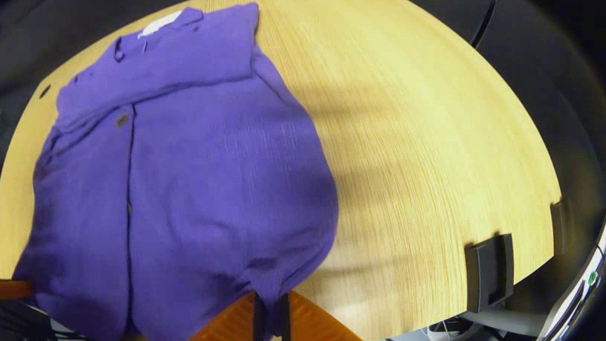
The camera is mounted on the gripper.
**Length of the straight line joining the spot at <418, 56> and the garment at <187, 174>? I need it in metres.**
0.327 m.

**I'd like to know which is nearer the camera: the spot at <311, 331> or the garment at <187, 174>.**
The spot at <311, 331>.

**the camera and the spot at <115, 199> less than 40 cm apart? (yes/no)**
Yes.

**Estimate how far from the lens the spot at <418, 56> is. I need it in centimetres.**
26.4 cm.

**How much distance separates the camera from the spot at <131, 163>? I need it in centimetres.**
20.0 cm.

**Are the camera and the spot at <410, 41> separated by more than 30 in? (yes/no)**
No.

